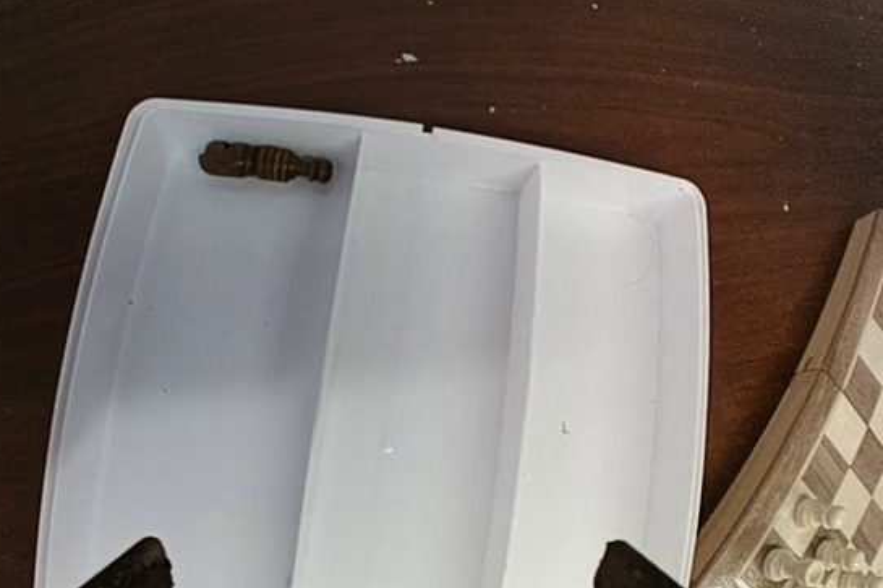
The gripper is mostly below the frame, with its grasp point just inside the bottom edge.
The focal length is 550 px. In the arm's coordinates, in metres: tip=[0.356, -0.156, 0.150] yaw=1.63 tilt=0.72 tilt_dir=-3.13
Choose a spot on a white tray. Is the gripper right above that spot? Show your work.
White tray: at (384, 396)
Where the gripper would land: (371, 509)
Error right in the image ≈ 0.006 m
Error up in the image ≈ 0.051 m
Image right, in the arm's axes = (cos(yaw), sin(yaw)) = (cos(1.63), sin(1.63)) = (-0.059, 0.998)
Image up, in the arm's axes = (-sin(yaw), cos(yaw)) = (-0.998, -0.059)
Move = error right × image right + error up × image up = 0.006 × (-0.059, 0.998) + 0.051 × (-0.998, -0.059) = (-0.051, 0.003) m
Target = tip + move = (0.356, -0.156) + (-0.051, 0.003) = (0.305, -0.153) m
Length of the move = √((-0.051)² + 0.003²) = 0.051 m
Lined up (within 0.02 m)? 0.051 ≥ 0.02, so no
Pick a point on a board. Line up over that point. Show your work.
Board: at (820, 449)
Where the gripper would land: (371, 509)
Error right in the image ≈ 0.233 m
Error up in the image ≈ 0.010 m
Image right, in the arm's axes = (cos(yaw), sin(yaw)) = (cos(1.63), sin(1.63)) = (-0.059, 0.998)
Image up, in the arm's axes = (-sin(yaw), cos(yaw)) = (-0.998, -0.059)
Move = error right × image right + error up × image up = 0.233 × (-0.059, 0.998) + 0.010 × (-0.998, -0.059) = (-0.024, 0.232) m
Target = tip + move = (0.356, -0.156) + (-0.024, 0.232) = (0.332, 0.076) m
Length of the move = √((-0.024)² + 0.232²) = 0.233 m
Lined up before moving (within 0.02 m)? 0.233 ≥ 0.02, so no
